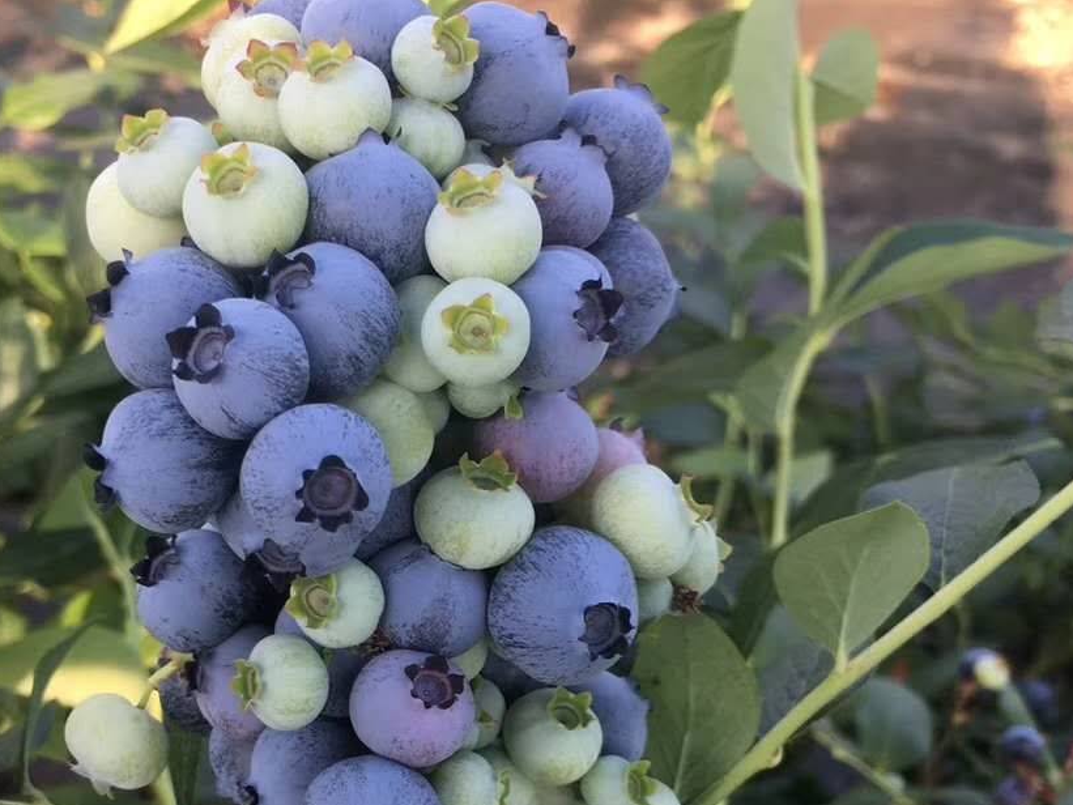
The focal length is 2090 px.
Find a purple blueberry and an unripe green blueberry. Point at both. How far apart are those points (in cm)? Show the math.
Purple blueberry: pixel (315, 484), depth ~ 18.9 cm
Unripe green blueberry: pixel (246, 205), depth ~ 19.9 cm
Offset across the image ~ 2.8 cm
Depth offset = 19.9 - 18.9 = 1.0 cm
Total distance = sqrt(offset across the image**2 + depth offset**2) = sqrt(2.8**2 + 1.0**2) = 3.0 cm
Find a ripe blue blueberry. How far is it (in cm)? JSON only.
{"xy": [563, 605], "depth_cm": 20.5}
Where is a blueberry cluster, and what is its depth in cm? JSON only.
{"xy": [400, 510], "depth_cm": 21.2}
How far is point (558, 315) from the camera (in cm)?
20.4
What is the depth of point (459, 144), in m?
0.22
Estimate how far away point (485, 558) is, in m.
0.20
